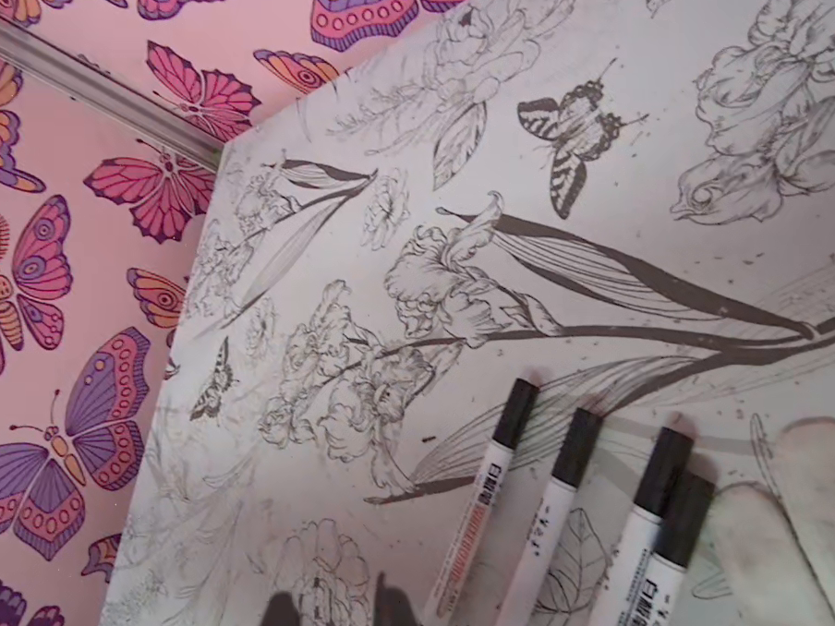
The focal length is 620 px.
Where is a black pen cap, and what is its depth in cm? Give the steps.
Pixel: (673, 446)
Edges: (644, 509), (679, 432)
Span in pixels = √((679 - 644)² + (509 - 432)²) = 85 px
Real span ≈ 3.4 cm
Depth = focal length × real span / span in pixels = 620 × 3.4 / 85 = 24.8 cm
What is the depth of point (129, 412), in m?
0.784
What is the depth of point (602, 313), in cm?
32.0
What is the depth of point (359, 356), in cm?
46.3
